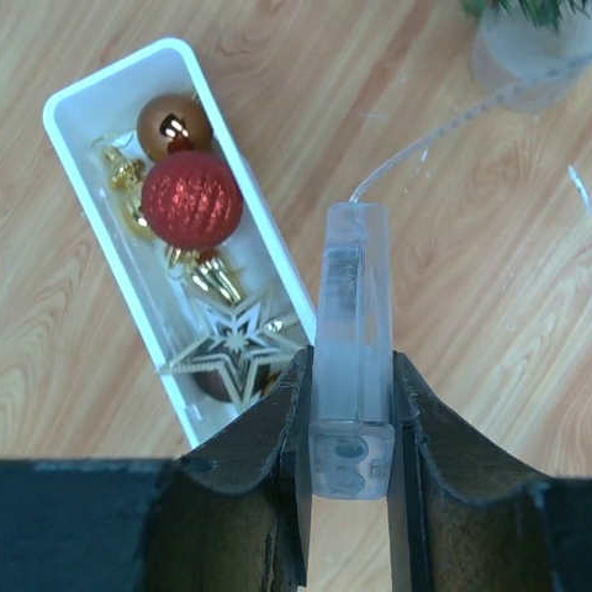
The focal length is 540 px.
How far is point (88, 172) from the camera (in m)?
0.324
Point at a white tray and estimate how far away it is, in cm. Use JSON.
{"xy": [93, 110], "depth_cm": 32.8}
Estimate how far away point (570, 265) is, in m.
0.357
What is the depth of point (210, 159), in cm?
29.9
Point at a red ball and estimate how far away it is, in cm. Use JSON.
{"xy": [190, 191], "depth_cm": 29.0}
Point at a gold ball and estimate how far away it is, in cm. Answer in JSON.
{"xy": [173, 128], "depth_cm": 32.8}
